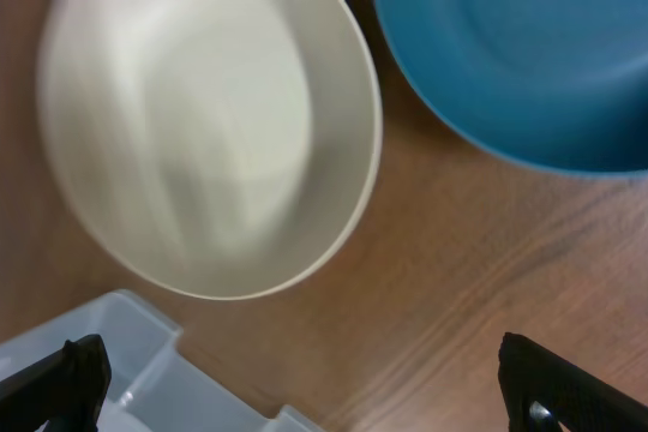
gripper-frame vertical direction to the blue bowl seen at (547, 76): up
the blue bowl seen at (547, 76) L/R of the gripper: right
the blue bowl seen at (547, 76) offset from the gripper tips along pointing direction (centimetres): 13.9
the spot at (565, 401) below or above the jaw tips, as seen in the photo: below
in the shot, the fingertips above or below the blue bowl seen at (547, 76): below
